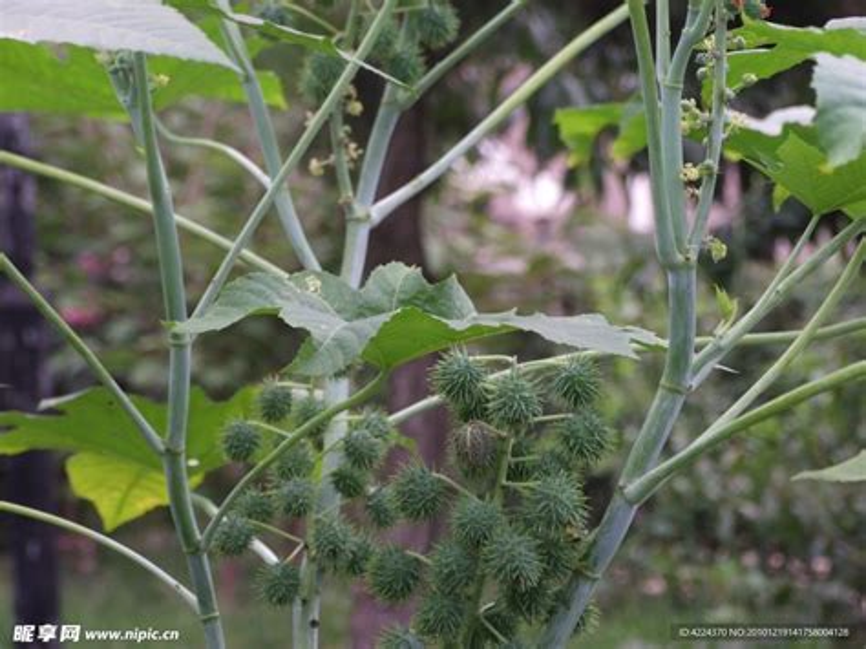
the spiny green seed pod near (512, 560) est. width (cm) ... 2.7
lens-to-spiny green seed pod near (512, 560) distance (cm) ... 86.9
